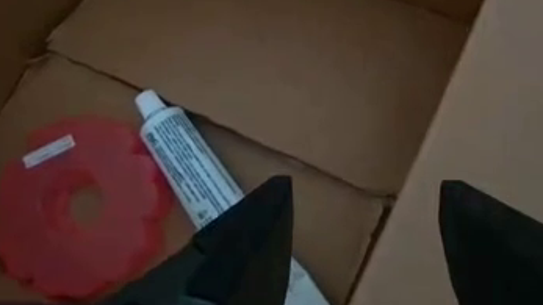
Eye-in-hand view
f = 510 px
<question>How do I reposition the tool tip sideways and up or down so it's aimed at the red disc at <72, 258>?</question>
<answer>173 millimeters left / 144 millimeters down</answer>
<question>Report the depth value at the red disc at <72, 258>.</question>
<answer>328 millimeters</answer>
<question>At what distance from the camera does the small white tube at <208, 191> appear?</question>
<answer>325 millimeters</answer>
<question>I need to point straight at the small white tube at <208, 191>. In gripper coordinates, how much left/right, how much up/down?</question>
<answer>83 millimeters left / 101 millimeters down</answer>
